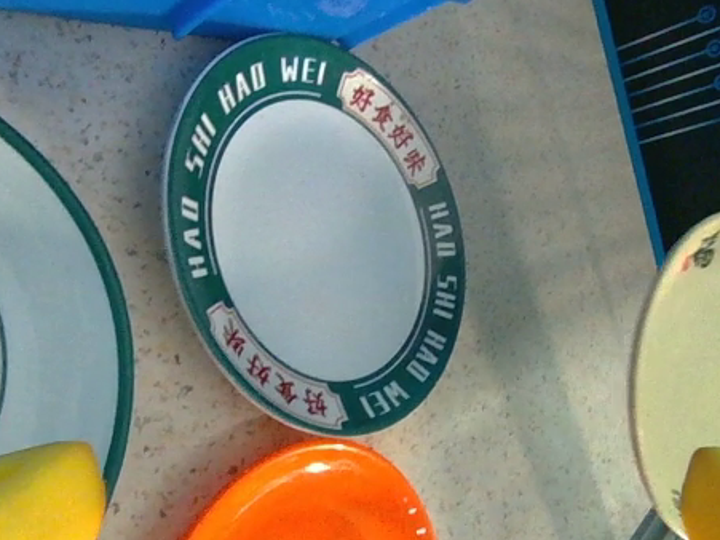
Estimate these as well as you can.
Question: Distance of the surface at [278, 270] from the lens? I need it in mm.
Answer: Around 266 mm.

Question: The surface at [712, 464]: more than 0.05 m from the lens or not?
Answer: Yep.

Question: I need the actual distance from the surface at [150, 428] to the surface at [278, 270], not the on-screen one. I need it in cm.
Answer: roughly 8.1 cm

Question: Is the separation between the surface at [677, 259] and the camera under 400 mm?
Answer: Yep.

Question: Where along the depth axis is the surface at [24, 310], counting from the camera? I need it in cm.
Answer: Looks like 18.9 cm.

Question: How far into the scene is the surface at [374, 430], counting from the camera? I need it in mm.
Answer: About 271 mm.

